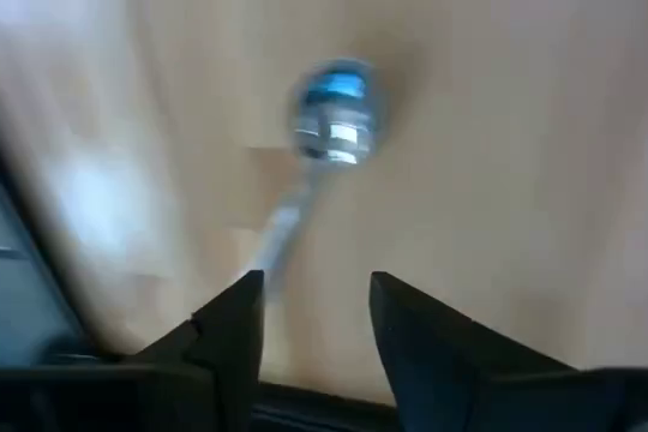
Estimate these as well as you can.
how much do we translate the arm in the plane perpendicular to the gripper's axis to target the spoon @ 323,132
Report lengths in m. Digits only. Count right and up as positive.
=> [0.007, 0.034]
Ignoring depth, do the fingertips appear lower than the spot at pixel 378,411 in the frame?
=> No.
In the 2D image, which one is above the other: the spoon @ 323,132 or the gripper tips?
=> The spoon @ 323,132.
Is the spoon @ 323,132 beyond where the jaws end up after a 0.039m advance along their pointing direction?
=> Yes.
